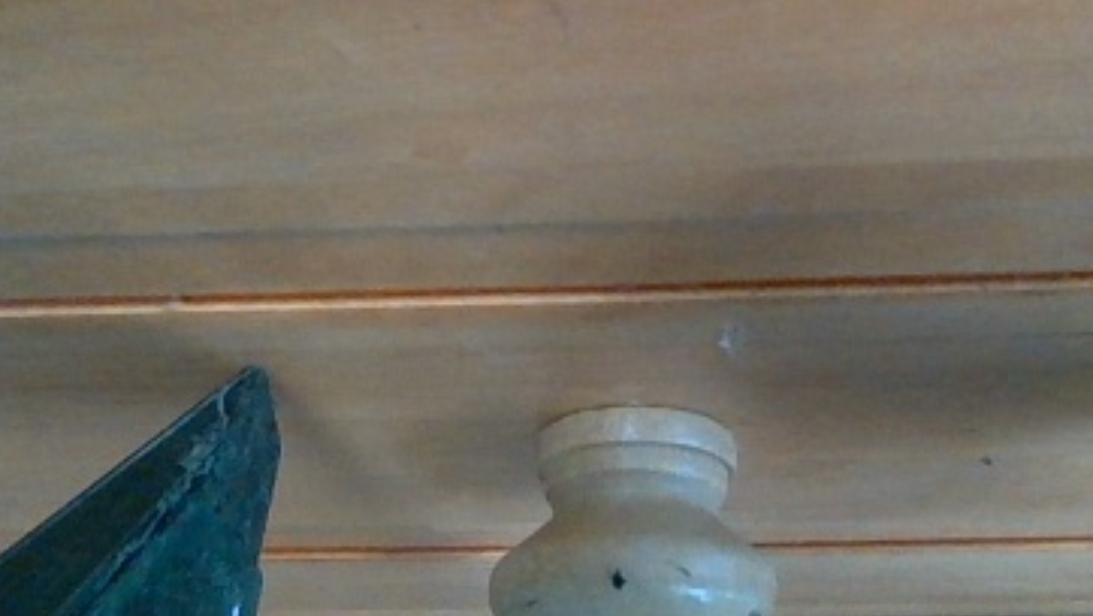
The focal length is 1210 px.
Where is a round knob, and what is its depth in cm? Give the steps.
Position in the image: (635, 590)
Opposite edges: (520, 545), (747, 545)
Apparent span = 747 − 520 = 227 px
True span ≈ 1.8 cm
Distance = focal length × true span ÷ apparent span = 1210 × 1.8 ÷ 227 = 9.6 cm
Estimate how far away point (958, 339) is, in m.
0.094
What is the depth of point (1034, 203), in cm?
7.7
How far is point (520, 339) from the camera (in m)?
0.095
